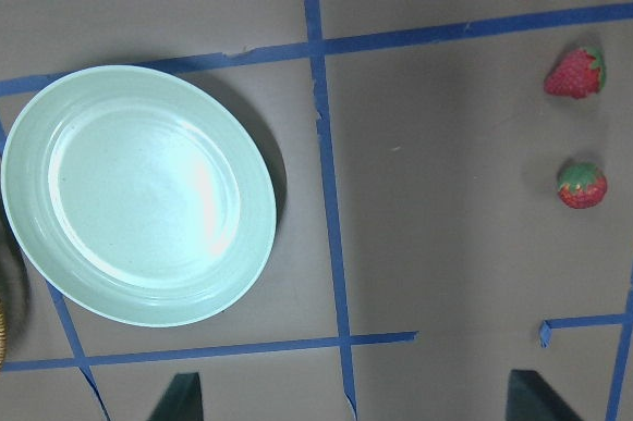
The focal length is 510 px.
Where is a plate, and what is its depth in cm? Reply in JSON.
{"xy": [140, 196], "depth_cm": 38.0}
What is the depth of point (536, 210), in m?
0.38
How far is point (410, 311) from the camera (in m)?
0.42
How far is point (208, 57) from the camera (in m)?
0.34
